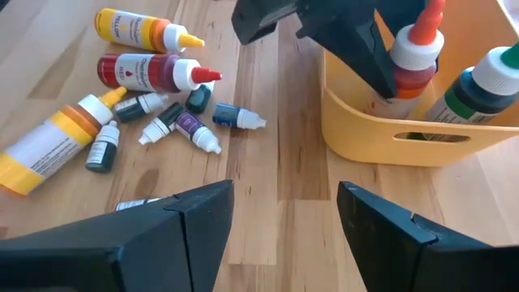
Q1. Answer right or left: where is the orange-capped dropper bottle at pixel (415,51) relative to the red bottle at pixel (144,72) in the photo?
A1. Right.

Q2. The orange-capped dropper bottle at pixel (415,51) doesn't move, so does the red bottle at pixel (144,72) have to travel farther from the camera or closer to the camera to get to it?
A2. Closer.

